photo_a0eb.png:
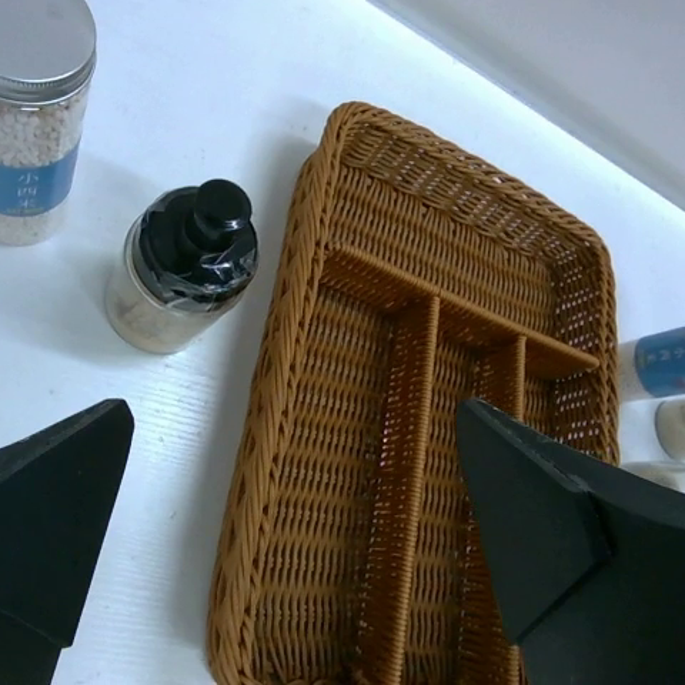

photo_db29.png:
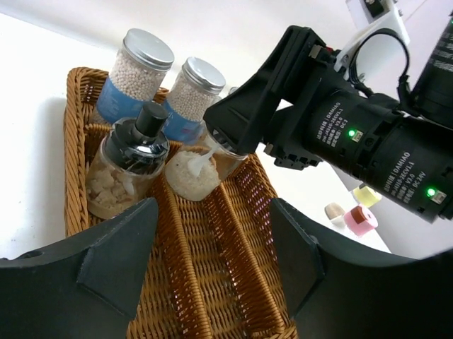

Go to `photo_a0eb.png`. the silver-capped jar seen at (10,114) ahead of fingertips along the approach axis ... 12.4 cm
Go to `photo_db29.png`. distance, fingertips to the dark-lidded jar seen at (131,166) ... 13.2 cm
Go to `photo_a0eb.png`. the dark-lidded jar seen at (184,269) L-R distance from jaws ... Left 5.2 cm
